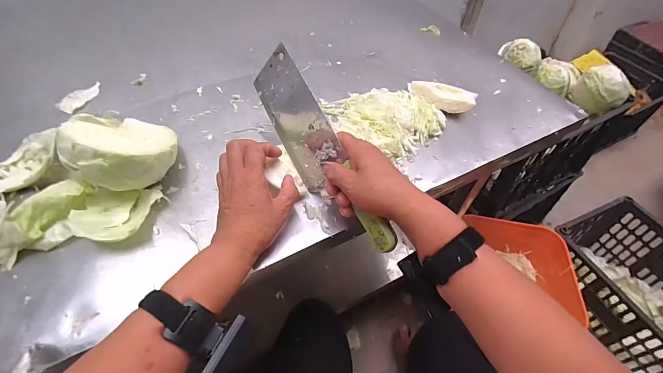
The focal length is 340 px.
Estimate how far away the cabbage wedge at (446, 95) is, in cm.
55.7
